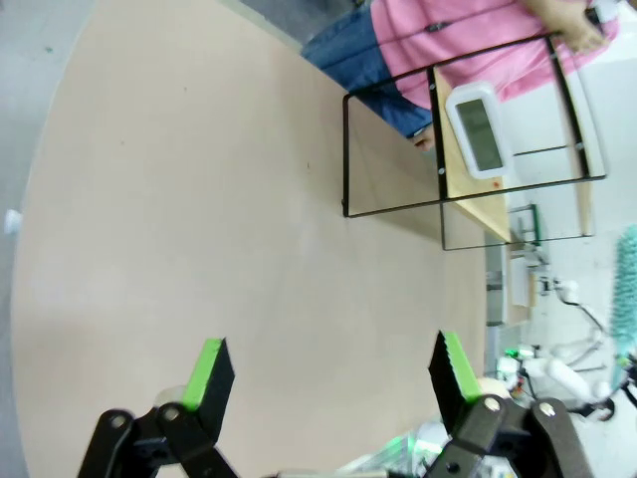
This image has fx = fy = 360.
camera distance: the spot at x=108, y=192 less than the shelf at x=453, y=171?
A: No
B: Yes
B: Yes
How far from the camera would you say the spot at x=219, y=99 is?
A: 9 in
B: 14 in
B: 14 in
If you stretched a string from the shelf at x=453, y=171 straight to the spot at x=219, y=99, how long would it be?
A: 7 in
B: 4 in
C: 19 in
D: 11 in
D: 11 in
How far does the camera sit from the spot at x=51, y=284?
A: 8 in
B: 18 in
C: 12 in
A: 8 in
From where this photo was taken, how far away is the spot at x=229, y=192?
A: 36 in
B: 59 in
C: 14 in
D: 22 in
C: 14 in
Who's farther from the camera here, the spot at x=246, y=344 or the spot at x=302, y=255?
A: the spot at x=246, y=344
B: the spot at x=302, y=255
B: the spot at x=302, y=255
Say how far the spot at x=302, y=255 is from the spot at x=108, y=192.
A: 5 in
B: 9 in
B: 9 in
camera to the spot at x=476, y=201 distance pls
A: 20 in
B: 34 in
A: 20 in
